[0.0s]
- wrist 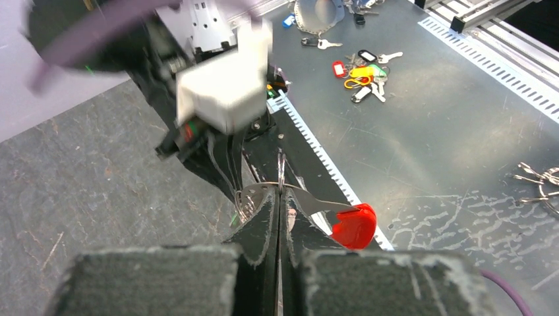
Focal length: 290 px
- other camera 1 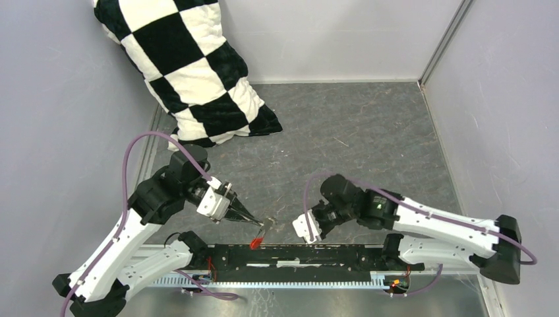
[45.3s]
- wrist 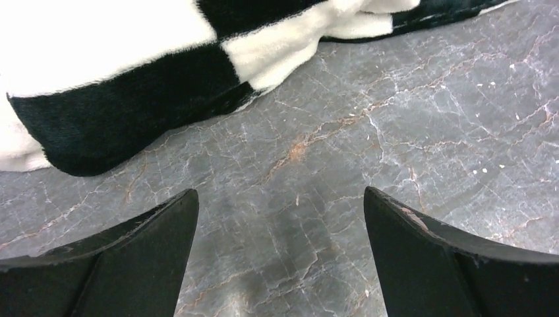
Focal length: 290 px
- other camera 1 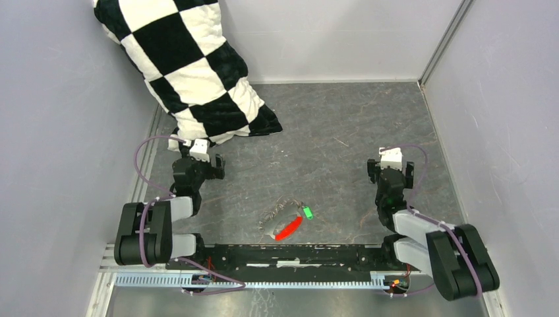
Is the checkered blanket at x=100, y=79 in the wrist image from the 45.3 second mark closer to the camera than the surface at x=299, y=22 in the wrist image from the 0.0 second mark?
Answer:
yes
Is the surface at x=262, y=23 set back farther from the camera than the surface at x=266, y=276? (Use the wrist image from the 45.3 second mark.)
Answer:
no
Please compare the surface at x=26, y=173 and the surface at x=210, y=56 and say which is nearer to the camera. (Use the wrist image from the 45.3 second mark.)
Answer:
the surface at x=210, y=56
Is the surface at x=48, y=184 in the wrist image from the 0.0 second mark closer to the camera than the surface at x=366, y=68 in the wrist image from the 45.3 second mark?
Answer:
no
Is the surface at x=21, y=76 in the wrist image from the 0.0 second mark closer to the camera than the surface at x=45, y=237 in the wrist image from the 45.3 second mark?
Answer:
no
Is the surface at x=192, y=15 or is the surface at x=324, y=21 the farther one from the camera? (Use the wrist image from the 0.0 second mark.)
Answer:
the surface at x=324, y=21
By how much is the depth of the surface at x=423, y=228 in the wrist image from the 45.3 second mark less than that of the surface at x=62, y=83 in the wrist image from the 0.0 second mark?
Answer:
60.8 centimetres
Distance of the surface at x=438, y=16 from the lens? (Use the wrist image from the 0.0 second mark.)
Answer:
62.2 centimetres
